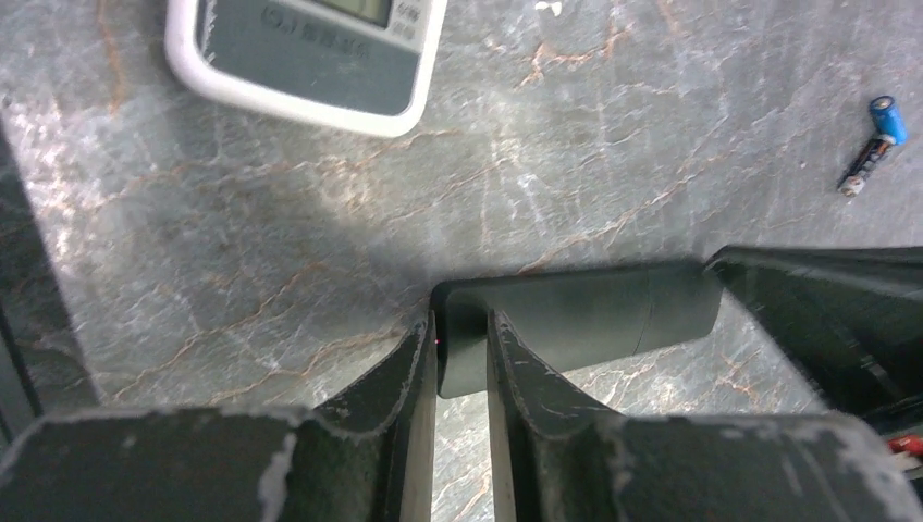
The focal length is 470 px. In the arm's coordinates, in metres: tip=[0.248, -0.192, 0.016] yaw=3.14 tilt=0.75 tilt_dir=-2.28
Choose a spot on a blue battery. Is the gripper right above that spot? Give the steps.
Blue battery: at (883, 108)
Spot straight below the gripper: (458, 317)
Offset right in the picture ≈ 0.276 m
Offset up in the picture ≈ 0.059 m
Picture right, in the arm's axes = (cos(yaw), sin(yaw)) = (cos(3.14), sin(3.14)) = (-1.000, 0.002)
Picture up, in the arm's axes = (-sin(yaw), cos(yaw)) = (-0.002, -1.000)
Move = offset right × picture right + offset up × picture up = 0.276 × (-1.000, 0.002) + 0.059 × (-0.002, -1.000) = (-0.276, -0.058) m
Goal = tip + move = (0.248, -0.192) + (-0.276, -0.058) = (-0.028, -0.250) m
Distance to move = √((-0.276)² + (-0.058)²) = 0.282 m
Lined up (within 0.02 m)? 0.282 ≥ 0.02, so no
